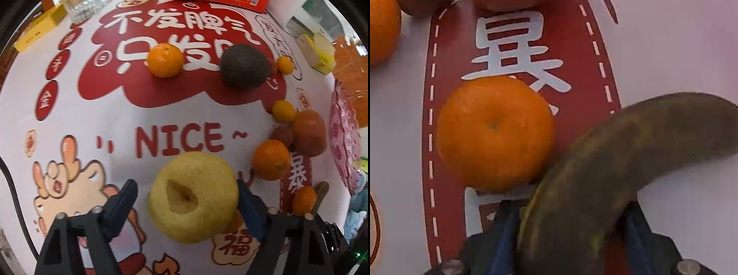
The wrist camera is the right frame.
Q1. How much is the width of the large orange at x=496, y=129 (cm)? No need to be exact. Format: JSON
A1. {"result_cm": 5}

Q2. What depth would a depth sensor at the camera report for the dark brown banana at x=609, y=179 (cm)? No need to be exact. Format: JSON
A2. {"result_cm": 11}

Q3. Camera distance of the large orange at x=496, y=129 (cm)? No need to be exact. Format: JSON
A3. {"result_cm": 11}

